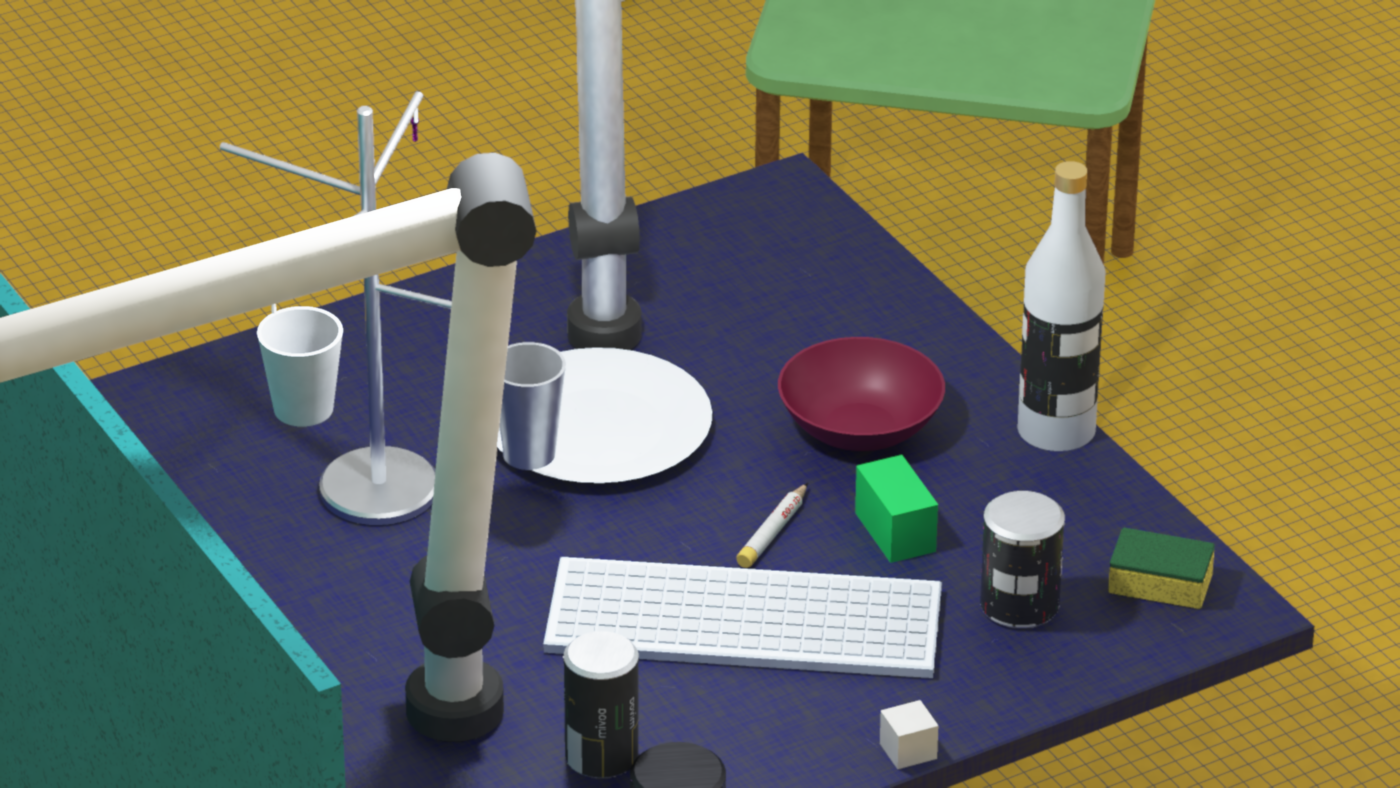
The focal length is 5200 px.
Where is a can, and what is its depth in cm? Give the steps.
Position in the image: (601, 704)
Opposite edges: (564, 705), (638, 705)
Size in pixels = 638 - 564 = 74 px
Physical size ≈ 6.5 cm
Depth = focal length · physical size / size in pixels = 5200 · 6.5 / 74 = 456.8 cm
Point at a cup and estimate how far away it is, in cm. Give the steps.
Position in the image: (301, 363)
Opposite edges: (265, 367), (337, 367)
Size in pixels = 337 - 265 = 72 px
Physical size ≈ 6.4 cm
Depth = focal length · physical size / size in pixels = 5200 · 6.4 / 72 = 462.2 cm
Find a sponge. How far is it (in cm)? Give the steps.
Position in the image: (1161, 568)
Opposite edges: (1111, 559), (1210, 576)
Size in pixels = √((1210 - 1111)² + (576 - 559)²) = 100 px
Physical size ≈ 9.3 cm
Depth = focal length · physical size / size in pixels = 5200 · 9.3 / 100 = 483.6 cm
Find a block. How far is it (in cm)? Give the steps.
Position in the image: (908, 734)
Opposite edges: (901, 705), (916, 763)
Size in pixels = √((916 - 901)² + (763 - 705)²) = 60 px
Physical size ≈ 5.4 cm
Depth = focal length · physical size / size in pixels = 5200 · 5.4 / 60 = 468.0 cm
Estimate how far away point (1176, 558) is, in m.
4.84
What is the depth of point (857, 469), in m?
4.92
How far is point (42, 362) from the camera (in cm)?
438.1
